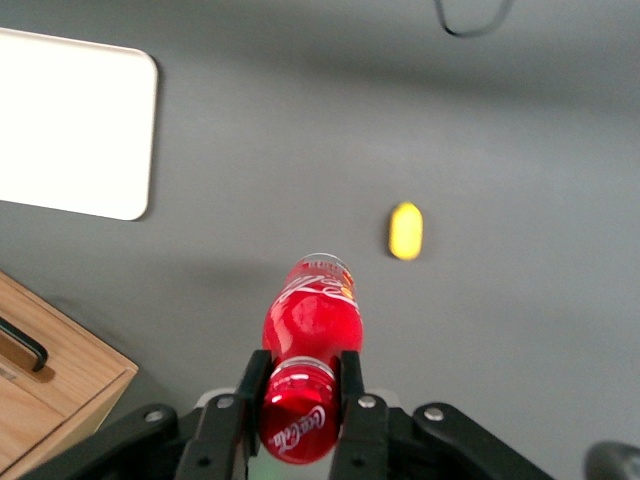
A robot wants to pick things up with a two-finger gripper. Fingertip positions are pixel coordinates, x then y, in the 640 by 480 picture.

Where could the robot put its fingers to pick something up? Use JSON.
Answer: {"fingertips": [[382, 229], [424, 230]]}

